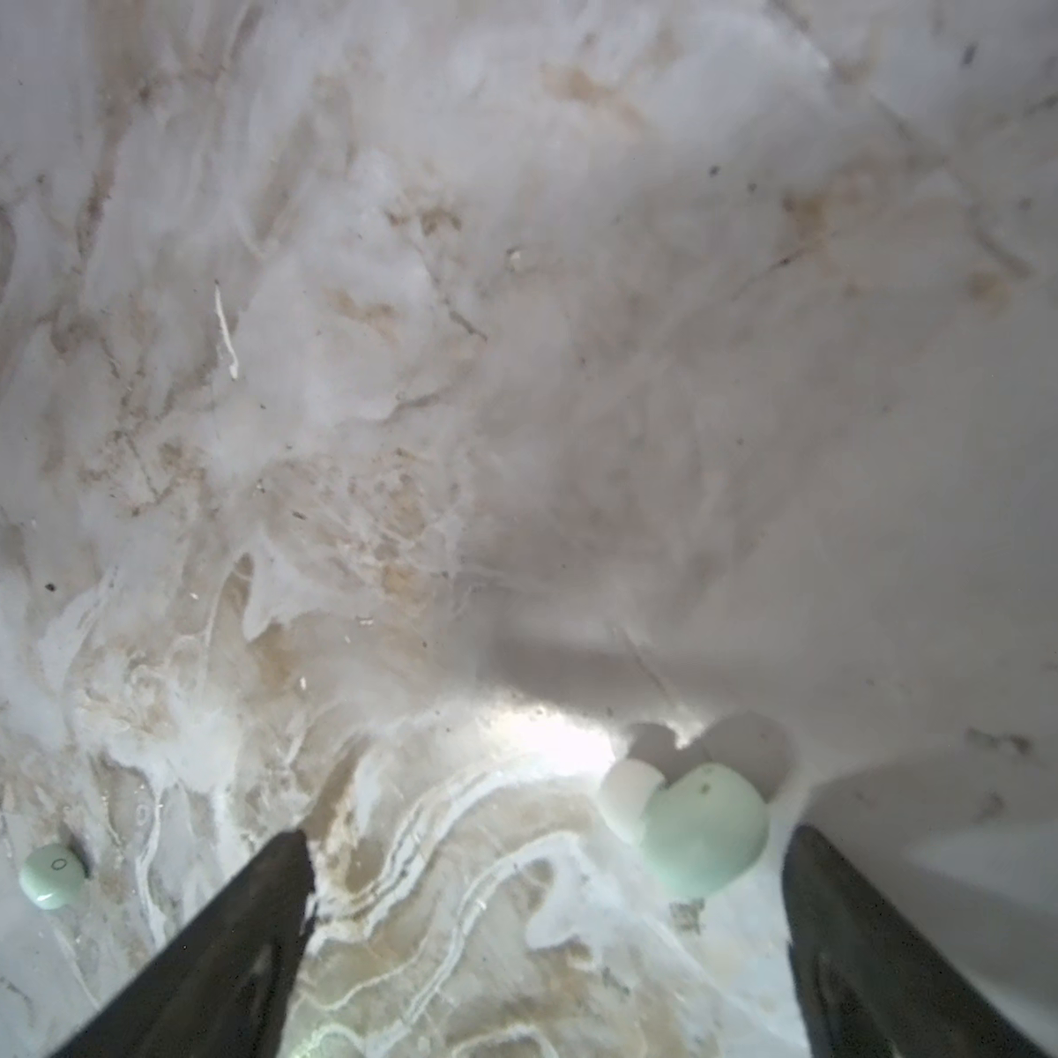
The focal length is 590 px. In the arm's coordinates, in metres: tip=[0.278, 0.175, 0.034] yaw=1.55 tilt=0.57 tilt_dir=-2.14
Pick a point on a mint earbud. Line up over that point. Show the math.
Mint earbud: pixel (706, 838)
Spot straight below the gripper: (590, 792)
Offset right in the image ≈ 0.023 m
Offset up in the image ≈ 0.002 m
Image right, in the arm's axes = (cos(yaw), sin(yaw)) = (cos(1.55), sin(1.55)) = (0.021, 1.000)
Image up, in the arm's axes = (-sin(yaw), cos(yaw)) = (-1.000, 0.021)
Move = offset right × image right + offset up × image up = 0.023 × (0.021, 1.000) + 0.002 × (-1.000, 0.021) = (-0.002, 0.023) m
Target = tip + move = (0.278, 0.175) + (-0.002, 0.023) = (0.276, 0.198) m
Distance to move = √((-0.002)² + 0.023²) = 0.023 m
Lined up to begin with (within 0.02 m)? 0.023 ≥ 0.02, so no
